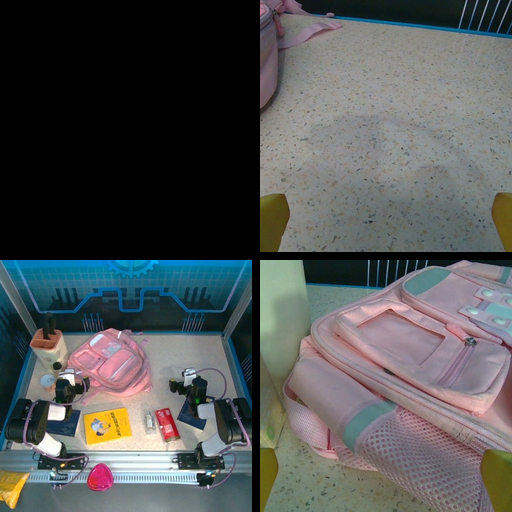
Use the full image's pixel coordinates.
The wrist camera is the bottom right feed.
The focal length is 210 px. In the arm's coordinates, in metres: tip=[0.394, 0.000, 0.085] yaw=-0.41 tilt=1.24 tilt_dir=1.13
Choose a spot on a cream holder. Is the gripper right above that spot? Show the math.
Cream holder: pixel (264, 301)
Spot straight below the gripper: (369, 503)
Gap right in the image ≈ -0.083 m
Gap up in the image ≈ 0.103 m
Image right, in the arm's axes = (cos(yaw), sin(yaw)) = (cos(-0.41), sin(-0.41)) = (0.917, -0.399)
Image up, in the arm's axes = (-sin(yaw), cos(yaw)) = (0.399, 0.917)
Move = gap right × image right + gap up × image up = -0.083 × (0.917, -0.399) + 0.103 × (0.399, 0.917) = (-0.035, 0.128) m
Target = tip + move = (0.394, 0.000) + (-0.035, 0.128) = (0.359, 0.128) m
Distance to move = √((-0.035)² + 0.128²) = 0.133 m
Lined up (within 0.02 m)? 0.133 ≥ 0.02, so no
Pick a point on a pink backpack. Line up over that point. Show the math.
Pink backpack: pixel (427, 365)
Spot straight below the gripper: (369, 503)
Gap right in the image ≈ 0.045 m
Gap up in the image ≈ 0.096 m
Image right, in the arm's axes = (cos(yaw), sin(yaw)) = (cos(-0.41), sin(-0.41)) = (0.917, -0.399)
Image up, in the arm's axes = (-sin(yaw), cos(yaw)) = (0.399, 0.917)
Move = gap right × image right + gap up × image up = 0.045 × (0.917, -0.399) + 0.096 × (0.399, 0.917) = (0.080, 0.070) m
Target = tip + move = (0.394, 0.000) + (0.080, 0.070) = (0.474, 0.070) m
Distance to move = √(0.080² + 0.070²) = 0.106 m
Lined up to begin with (within 0.02 m)? 0.106 ≥ 0.02, so no
